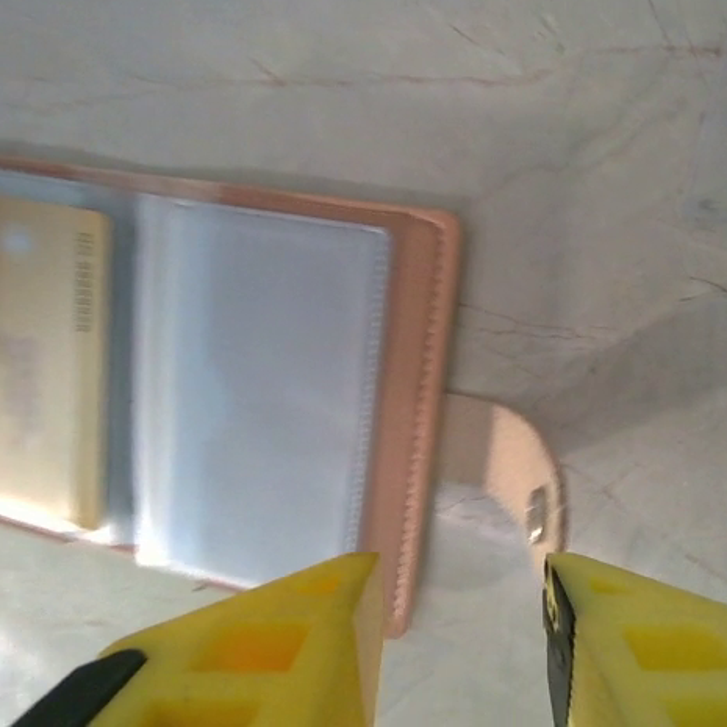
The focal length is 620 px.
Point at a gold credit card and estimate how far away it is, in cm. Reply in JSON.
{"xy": [33, 258], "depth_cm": 15.8}
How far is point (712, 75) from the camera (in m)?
0.121
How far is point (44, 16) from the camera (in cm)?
15.2
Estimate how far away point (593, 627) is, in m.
0.068
